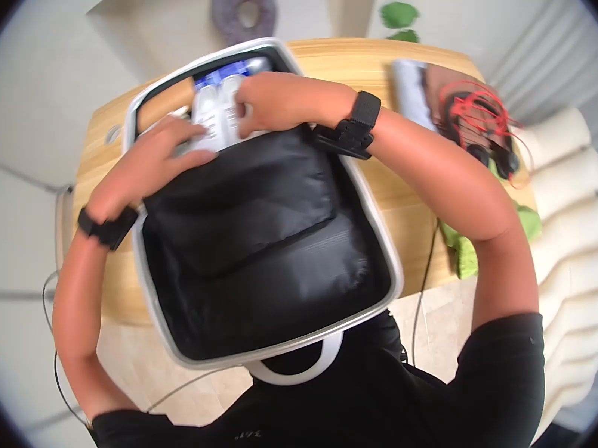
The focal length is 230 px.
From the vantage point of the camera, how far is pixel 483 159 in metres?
0.270

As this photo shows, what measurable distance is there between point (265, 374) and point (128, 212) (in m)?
0.281

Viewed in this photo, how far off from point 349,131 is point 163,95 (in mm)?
357

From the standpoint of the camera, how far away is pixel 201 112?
334 millimetres

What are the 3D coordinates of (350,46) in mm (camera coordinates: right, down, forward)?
(124, -424, 419)

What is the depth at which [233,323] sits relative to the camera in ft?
1.081

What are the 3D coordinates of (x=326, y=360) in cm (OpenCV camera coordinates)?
(3.7, 18.6, 27.3)

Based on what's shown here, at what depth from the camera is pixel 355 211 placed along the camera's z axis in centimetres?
33.6

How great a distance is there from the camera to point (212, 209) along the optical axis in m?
0.308

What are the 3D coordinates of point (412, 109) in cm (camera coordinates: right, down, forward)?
(21.1, -21.1, 35.1)

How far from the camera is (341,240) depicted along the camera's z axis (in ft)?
1.088

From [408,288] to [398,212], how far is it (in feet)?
0.401

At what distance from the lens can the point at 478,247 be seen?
0.204 metres

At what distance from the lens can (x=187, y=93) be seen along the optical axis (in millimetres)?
327

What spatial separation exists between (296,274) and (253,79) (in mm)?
268

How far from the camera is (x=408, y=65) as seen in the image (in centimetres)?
35.6
